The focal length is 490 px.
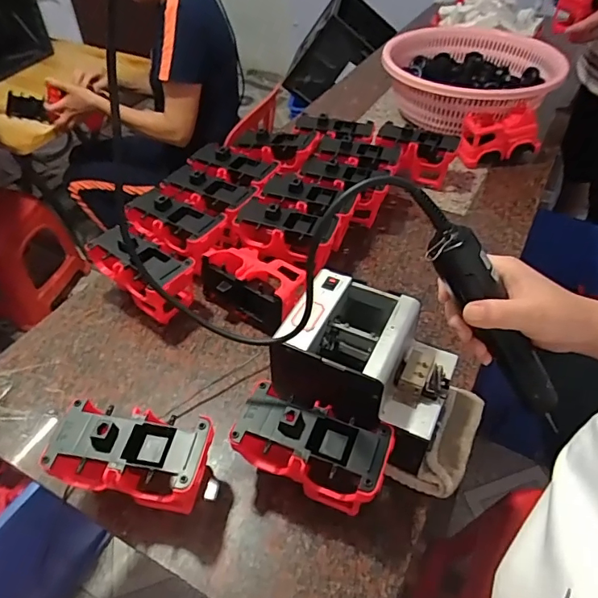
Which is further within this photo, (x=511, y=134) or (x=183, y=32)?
(x=183, y=32)

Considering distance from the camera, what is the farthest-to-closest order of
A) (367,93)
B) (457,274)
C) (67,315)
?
(367,93) > (67,315) > (457,274)

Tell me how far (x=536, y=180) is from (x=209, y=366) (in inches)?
29.45

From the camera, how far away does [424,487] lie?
0.529 meters

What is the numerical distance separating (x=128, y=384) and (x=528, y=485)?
1.067m

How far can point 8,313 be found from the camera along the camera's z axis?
159.5 centimetres

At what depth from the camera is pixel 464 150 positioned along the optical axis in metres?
1.008

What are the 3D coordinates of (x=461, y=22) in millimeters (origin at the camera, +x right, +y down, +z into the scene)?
(419, -715, 1256)

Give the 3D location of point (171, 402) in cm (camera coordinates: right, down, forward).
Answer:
(-16.3, 13.2, 61.9)

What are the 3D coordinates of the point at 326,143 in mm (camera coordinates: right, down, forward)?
(51, -285, 894)

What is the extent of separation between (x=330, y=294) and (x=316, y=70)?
161.4 centimetres

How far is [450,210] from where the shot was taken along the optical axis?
0.914 metres

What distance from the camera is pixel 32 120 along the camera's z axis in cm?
142.9

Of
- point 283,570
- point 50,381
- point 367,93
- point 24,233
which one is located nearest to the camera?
point 283,570

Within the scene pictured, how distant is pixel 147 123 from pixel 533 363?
3.814ft

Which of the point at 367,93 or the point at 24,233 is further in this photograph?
the point at 24,233

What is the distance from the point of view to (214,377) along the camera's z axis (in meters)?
0.643

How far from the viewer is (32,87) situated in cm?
165.0

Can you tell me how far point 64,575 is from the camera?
1.042 m

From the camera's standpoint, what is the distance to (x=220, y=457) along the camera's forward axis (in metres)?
0.588

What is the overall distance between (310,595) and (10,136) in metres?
1.439

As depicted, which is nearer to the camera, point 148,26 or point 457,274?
point 457,274

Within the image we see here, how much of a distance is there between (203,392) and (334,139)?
21.45 inches
